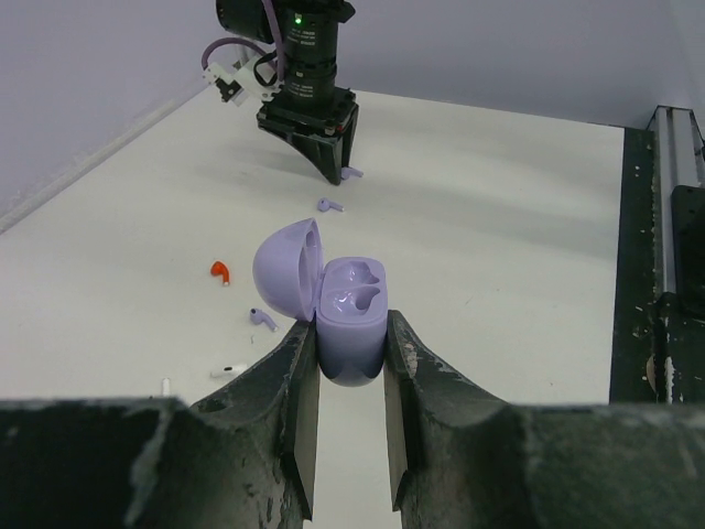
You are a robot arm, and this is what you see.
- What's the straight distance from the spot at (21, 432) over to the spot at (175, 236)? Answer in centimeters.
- 52.1cm.
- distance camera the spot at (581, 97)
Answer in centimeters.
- 67.5cm.
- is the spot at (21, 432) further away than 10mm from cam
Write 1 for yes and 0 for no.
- 1
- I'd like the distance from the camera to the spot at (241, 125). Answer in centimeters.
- 69.0cm.
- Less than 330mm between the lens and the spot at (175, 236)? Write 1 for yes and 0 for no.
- 0
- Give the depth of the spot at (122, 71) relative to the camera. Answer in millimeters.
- 640mm.
